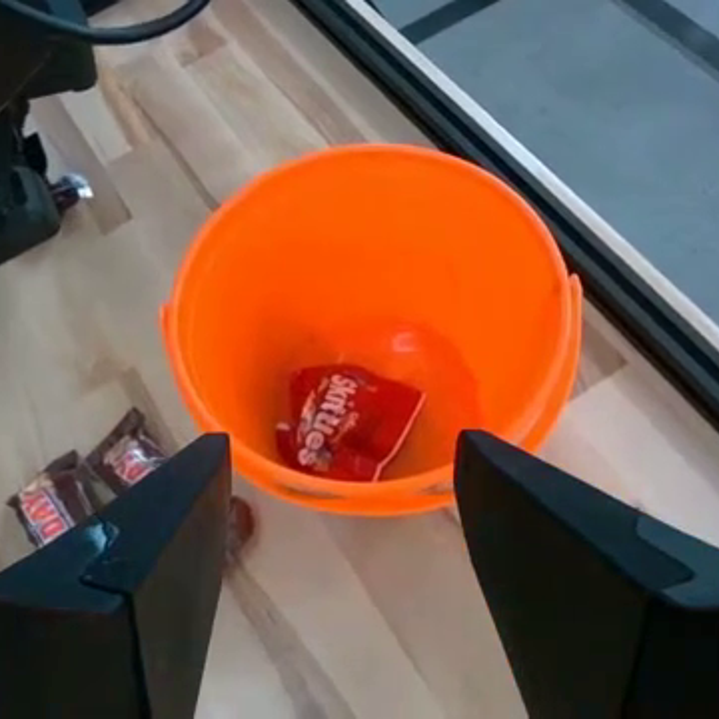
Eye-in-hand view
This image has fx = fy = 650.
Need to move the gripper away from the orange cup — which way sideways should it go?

Left

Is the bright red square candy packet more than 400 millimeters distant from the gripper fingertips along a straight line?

No

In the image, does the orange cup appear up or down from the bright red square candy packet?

Up

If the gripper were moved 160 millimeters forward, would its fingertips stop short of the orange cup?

Yes

